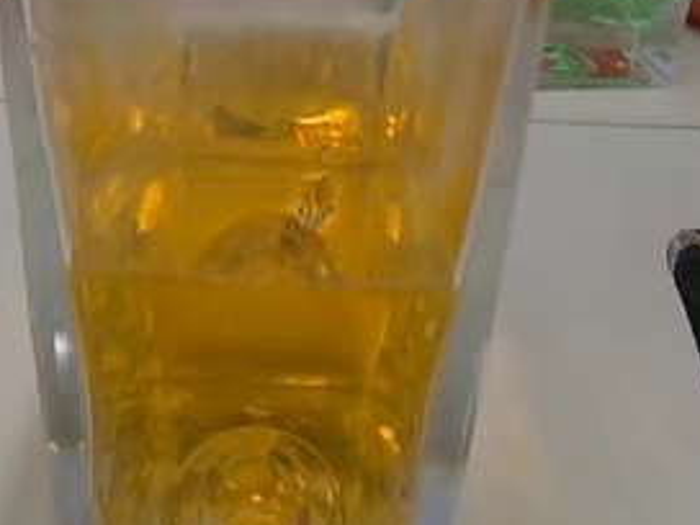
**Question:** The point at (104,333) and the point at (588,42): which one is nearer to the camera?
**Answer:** the point at (104,333)

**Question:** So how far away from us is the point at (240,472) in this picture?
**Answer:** 5.1 inches

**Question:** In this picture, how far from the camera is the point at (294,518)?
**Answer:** 5.2 inches

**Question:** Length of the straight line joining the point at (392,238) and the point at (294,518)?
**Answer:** 1.6 inches

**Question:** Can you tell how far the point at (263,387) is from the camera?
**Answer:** 4.8 inches

